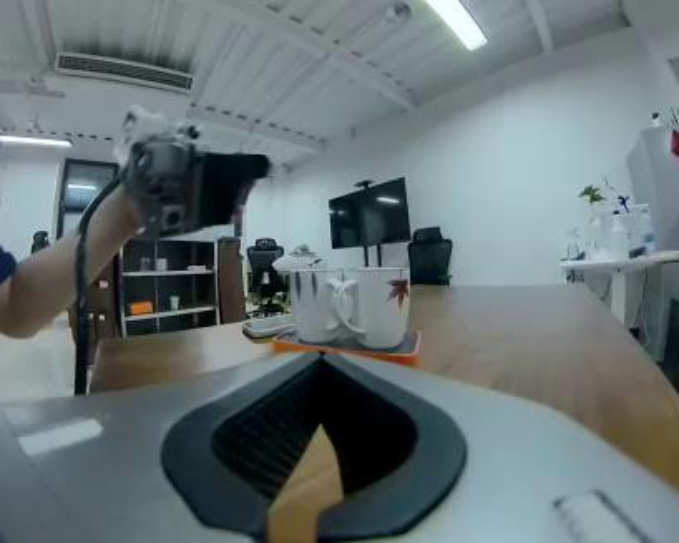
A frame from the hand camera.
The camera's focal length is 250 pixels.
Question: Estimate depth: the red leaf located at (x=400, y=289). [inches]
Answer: 11.5in.

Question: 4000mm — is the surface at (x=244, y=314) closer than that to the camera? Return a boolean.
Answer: True

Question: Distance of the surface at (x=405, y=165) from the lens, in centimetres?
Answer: 297.2cm.

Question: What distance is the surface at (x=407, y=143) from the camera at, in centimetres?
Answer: 291.4cm.

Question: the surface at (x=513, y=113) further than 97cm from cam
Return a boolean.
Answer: True

